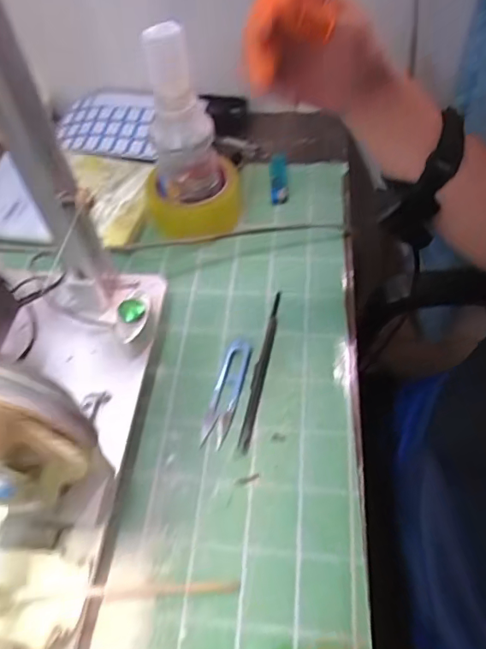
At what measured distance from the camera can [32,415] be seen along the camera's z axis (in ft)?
0.781

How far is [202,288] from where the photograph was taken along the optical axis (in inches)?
20.01

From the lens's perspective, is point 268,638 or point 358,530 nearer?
point 268,638

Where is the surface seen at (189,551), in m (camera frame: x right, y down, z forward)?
(-0.039, 0.164, 0.362)

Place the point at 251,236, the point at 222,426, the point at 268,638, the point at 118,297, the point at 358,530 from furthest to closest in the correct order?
the point at 251,236, the point at 118,297, the point at 222,426, the point at 358,530, the point at 268,638

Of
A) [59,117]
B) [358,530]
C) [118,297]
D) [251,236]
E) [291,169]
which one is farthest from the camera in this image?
[59,117]

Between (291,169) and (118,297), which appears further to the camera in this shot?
(291,169)

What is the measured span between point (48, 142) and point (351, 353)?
0.297 meters

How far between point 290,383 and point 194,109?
0.265 metres

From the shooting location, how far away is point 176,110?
0.453 meters

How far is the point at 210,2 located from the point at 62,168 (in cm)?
51.4

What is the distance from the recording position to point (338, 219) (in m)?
0.548

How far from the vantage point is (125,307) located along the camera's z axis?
1.442 feet

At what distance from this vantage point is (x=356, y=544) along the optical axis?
364 mm

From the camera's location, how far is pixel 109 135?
0.624 meters

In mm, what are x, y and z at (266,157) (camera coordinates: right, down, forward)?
(29, -208, 624)

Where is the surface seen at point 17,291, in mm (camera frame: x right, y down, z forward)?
(-218, -32, 487)

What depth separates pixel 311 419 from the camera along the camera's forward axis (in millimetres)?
422

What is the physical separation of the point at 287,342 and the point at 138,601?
0.784ft

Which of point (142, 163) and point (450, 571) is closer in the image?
point (450, 571)

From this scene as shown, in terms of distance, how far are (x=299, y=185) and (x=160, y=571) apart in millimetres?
421

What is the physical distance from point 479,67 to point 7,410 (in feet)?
1.902

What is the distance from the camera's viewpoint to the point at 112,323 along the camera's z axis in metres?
0.467
